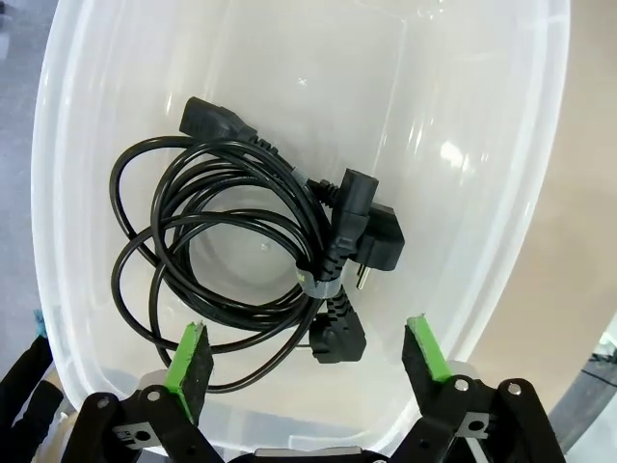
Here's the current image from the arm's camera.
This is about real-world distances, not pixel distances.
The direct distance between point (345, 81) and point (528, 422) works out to 8 inches.
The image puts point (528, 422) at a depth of 3 inches.
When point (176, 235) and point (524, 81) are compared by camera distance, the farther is point (176, 235).
